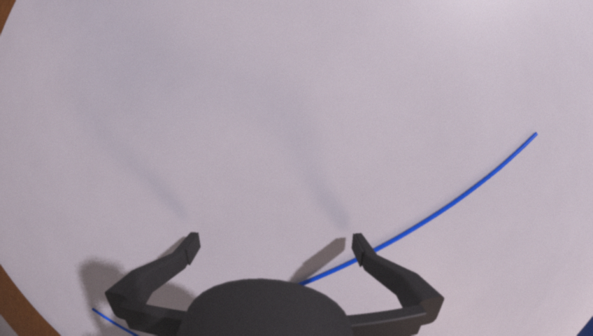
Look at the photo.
The lateral move that lines the hand up with the spot at pixel (351, 20) is 4.4 cm to the right.
For the arm to point straight at the spot at pixel (351, 20), its up/down shift in the gripper's own frame is 12.9 cm up.
Taken left-right from the claw, the spot at pixel (55, 44) is located 17.8 cm to the left.
